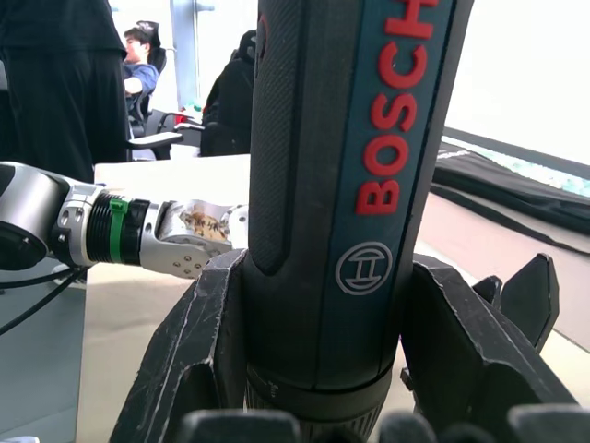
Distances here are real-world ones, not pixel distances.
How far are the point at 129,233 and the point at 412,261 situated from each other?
0.252 metres

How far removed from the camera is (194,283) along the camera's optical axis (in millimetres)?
73

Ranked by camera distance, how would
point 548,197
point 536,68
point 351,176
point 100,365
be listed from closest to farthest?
point 351,176, point 100,365, point 548,197, point 536,68

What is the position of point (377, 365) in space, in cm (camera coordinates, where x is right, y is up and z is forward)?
(1.7, -3.2, 7.9)

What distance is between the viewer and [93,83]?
1076 mm

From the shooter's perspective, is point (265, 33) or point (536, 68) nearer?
point (265, 33)

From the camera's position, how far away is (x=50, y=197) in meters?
0.274

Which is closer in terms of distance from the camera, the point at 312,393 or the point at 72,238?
the point at 312,393

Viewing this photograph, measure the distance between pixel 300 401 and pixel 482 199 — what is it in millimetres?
625

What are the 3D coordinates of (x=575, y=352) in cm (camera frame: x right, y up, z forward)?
(23.8, -11.4, 30.9)

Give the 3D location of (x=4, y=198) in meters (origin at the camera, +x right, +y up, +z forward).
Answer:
(-0.208, 0.014, 0.251)

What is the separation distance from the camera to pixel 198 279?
0.075 meters

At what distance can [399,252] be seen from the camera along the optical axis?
2.68 inches

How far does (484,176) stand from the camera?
0.637 metres

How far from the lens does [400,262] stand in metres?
0.069

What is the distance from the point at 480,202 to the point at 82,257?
57.7 centimetres

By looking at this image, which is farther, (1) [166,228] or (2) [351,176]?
(1) [166,228]

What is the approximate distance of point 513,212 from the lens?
569mm

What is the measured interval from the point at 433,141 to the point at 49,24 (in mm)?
1255

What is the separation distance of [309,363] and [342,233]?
0.098 feet

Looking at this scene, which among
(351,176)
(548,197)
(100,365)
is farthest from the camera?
(548,197)

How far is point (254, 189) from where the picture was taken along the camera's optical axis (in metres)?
0.069
